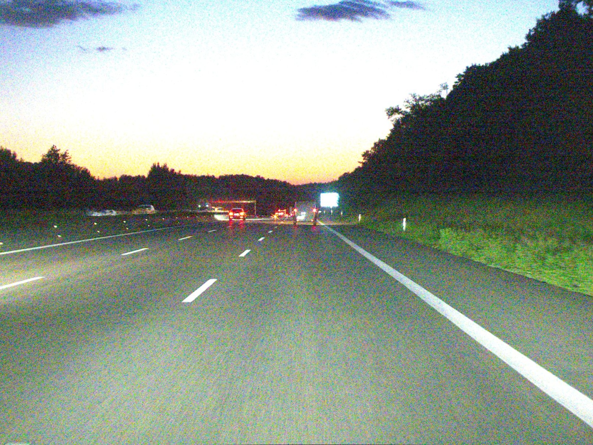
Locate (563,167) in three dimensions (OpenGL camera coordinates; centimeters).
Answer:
(1357, 277, -6423)

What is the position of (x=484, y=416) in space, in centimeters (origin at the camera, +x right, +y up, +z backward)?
(138, -141, -928)

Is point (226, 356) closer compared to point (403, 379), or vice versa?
point (403, 379)

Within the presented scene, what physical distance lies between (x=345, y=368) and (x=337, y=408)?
7.36ft

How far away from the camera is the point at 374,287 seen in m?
23.7

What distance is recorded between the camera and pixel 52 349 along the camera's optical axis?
43.4 ft

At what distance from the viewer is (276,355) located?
13.0m

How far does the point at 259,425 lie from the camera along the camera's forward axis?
8.78m

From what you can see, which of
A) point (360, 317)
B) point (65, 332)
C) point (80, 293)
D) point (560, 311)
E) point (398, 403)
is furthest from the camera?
point (80, 293)

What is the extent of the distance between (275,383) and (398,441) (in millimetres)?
2895

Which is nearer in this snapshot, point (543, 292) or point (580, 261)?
point (543, 292)

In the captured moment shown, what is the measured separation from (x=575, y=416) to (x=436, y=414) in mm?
1034

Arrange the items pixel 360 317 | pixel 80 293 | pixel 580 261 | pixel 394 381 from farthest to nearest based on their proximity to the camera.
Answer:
pixel 580 261 > pixel 80 293 > pixel 360 317 > pixel 394 381

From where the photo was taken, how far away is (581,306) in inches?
778

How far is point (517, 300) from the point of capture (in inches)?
823

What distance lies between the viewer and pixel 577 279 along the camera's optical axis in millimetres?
23973

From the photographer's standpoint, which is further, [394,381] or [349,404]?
[394,381]

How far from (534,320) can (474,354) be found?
4.46 meters

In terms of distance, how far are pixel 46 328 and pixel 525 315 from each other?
269 inches

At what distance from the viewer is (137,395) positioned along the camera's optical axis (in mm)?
10092

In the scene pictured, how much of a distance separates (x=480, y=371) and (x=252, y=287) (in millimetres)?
11684

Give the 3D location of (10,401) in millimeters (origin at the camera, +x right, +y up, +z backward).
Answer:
(-2188, -1355, -9748)

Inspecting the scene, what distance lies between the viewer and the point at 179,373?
37.6 ft
